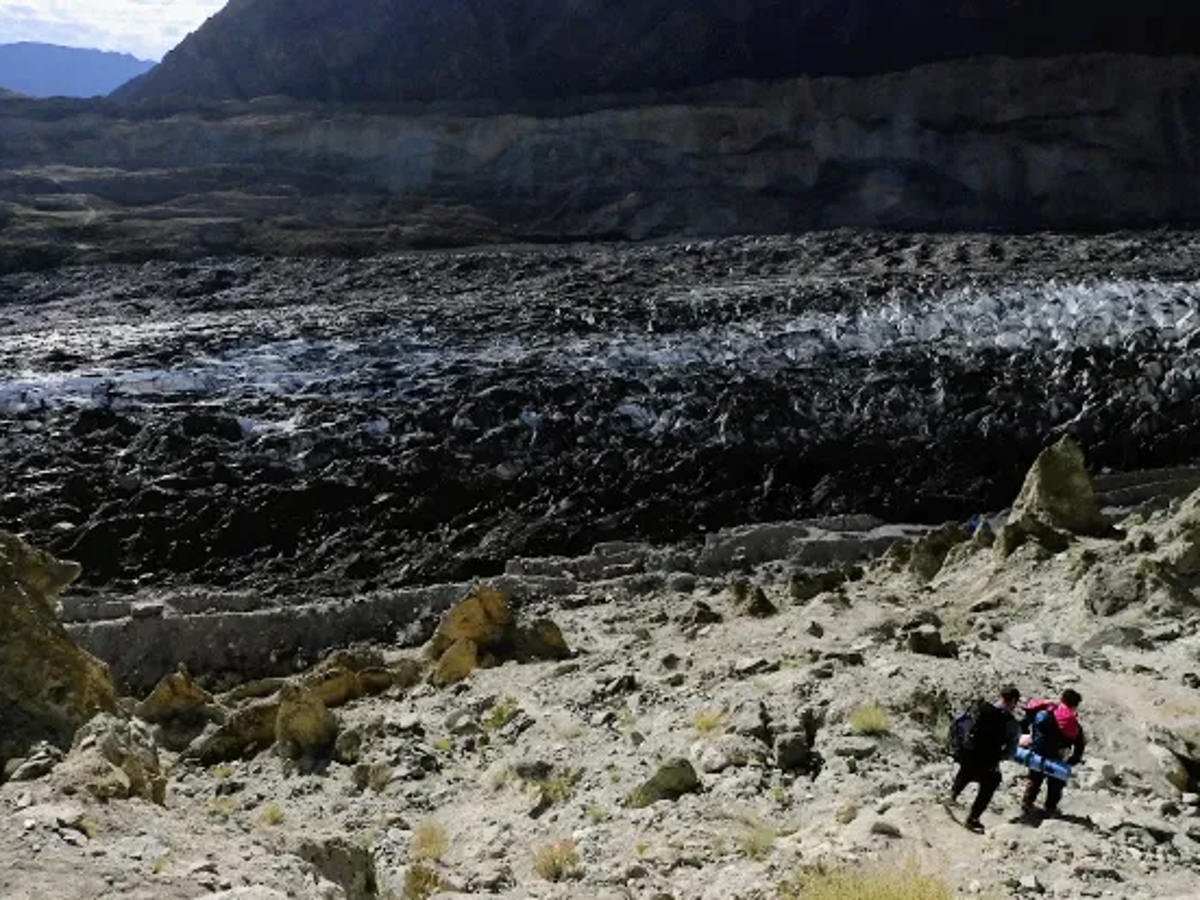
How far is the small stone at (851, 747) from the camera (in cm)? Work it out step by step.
Opposite edges: (831, 743), (877, 748)
Real size ≈ 32.0 cm
Apparent size = √((877 − 831)² + (748 − 743)²) = 46 px
Focal length ≈ 1240 px
Depth = focal length × real size / apparent size = 1240 × 32.0 / 46 = 862.6 cm
